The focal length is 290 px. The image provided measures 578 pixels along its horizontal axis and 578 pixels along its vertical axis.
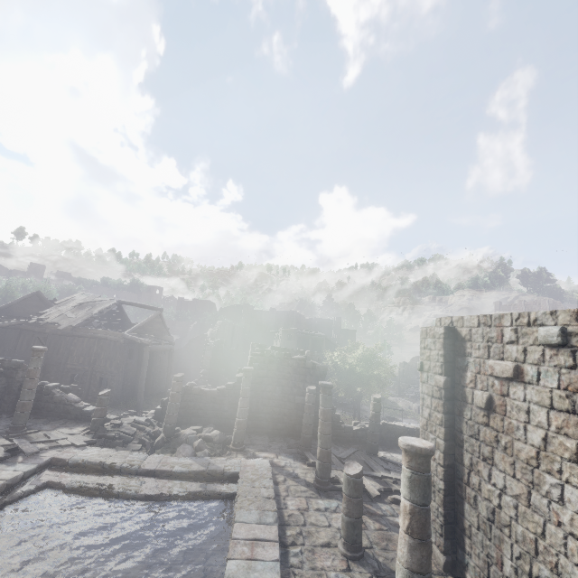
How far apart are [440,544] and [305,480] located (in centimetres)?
535

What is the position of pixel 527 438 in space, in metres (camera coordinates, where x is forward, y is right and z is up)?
(6.18, 5.10, -3.19)

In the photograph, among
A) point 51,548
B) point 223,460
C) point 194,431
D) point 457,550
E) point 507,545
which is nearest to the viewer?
point 507,545

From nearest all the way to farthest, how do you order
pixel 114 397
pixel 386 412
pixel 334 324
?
pixel 114 397 → pixel 386 412 → pixel 334 324

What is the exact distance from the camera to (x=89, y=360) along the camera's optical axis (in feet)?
79.0

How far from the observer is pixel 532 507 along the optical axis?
5.89m

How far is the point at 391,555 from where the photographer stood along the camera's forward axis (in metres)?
8.05

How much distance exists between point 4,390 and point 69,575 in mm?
13830

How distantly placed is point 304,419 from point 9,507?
11.2 m

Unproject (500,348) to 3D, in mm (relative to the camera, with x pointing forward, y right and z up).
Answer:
(7160, 5247, -1466)

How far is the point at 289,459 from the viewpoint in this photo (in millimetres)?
13891

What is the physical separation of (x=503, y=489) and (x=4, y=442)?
1752cm

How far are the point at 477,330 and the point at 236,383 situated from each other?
44.1ft

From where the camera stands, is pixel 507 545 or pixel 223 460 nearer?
pixel 507 545

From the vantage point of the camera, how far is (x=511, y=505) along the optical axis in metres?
6.32

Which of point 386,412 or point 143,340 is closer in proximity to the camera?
point 143,340

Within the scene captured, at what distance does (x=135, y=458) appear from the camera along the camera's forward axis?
1159 cm

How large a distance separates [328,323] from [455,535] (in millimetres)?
61422

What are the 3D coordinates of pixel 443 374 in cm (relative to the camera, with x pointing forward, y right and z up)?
(854, 458, -252)

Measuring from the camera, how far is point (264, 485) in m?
10.3

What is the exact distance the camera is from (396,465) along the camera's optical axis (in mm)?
14344

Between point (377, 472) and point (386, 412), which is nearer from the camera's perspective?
point (377, 472)

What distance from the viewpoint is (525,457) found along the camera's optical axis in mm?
6176
